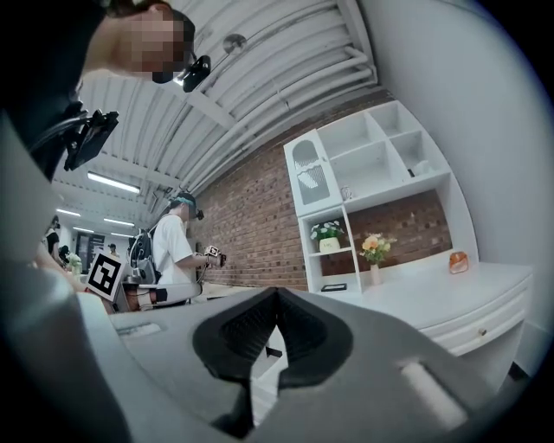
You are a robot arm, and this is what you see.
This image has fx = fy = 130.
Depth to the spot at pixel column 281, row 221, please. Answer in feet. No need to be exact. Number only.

4

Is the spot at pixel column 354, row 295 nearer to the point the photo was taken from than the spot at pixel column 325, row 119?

Yes

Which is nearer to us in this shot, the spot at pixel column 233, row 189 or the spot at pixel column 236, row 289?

spot at pixel column 236, row 289

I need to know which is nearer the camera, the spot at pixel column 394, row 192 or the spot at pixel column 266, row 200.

spot at pixel column 394, row 192

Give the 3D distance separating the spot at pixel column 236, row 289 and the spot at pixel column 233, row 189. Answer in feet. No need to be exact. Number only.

4

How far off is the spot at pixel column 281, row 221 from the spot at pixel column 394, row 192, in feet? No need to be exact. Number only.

3

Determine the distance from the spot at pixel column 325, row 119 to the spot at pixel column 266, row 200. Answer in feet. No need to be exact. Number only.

4

